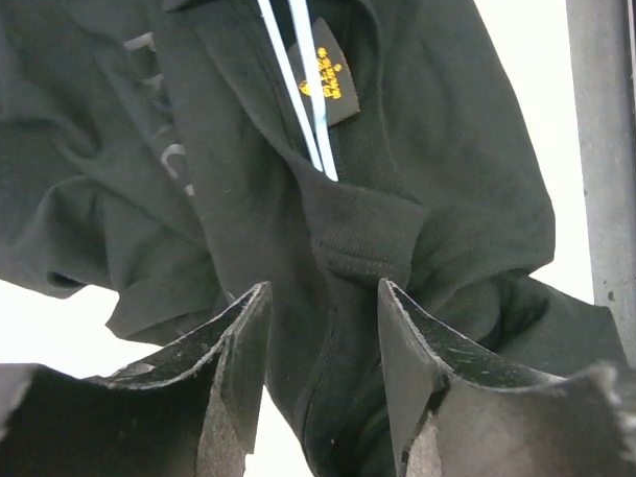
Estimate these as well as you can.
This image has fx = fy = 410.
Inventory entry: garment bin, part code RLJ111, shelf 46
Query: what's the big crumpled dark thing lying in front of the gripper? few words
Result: A dark fabric garment
Query: How far from the shirt at (427, 176) is the yellow emblem at (325, 75) in inches? Digits only.
Result: 2.7
Query: How far is the shirt at (427, 176) from where the picture was taken in inches? Digits only.
Result: 8.0
Query: Estimate how far from the lens the yellow emblem at (325, 75) is. Report lengths in inches. Digits only.
Result: 7.5
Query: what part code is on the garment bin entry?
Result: The part code is RLJ111.
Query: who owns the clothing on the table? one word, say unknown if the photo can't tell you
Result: Unknown
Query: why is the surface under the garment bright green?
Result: It isn't green, the surface under the garment is white.
